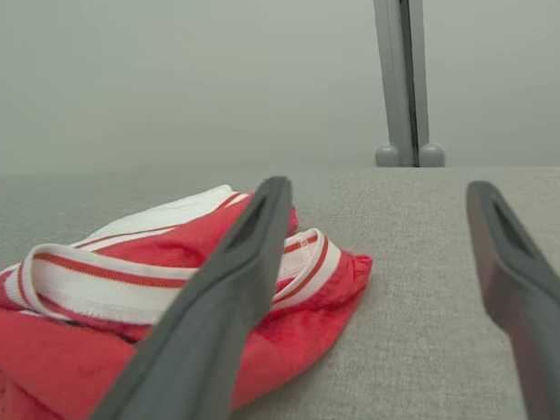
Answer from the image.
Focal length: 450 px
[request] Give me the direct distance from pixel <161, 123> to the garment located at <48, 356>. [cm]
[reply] They're about 68.0 centimeters apart.
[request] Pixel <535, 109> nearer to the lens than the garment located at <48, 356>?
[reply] No
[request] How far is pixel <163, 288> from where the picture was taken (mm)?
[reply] Around 189 millimeters.
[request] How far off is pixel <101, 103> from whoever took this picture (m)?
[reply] About 0.832 meters from the camera.
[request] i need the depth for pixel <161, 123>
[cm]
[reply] The camera is 81.1 centimeters from pixel <161, 123>.
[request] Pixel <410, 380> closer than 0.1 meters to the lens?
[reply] No
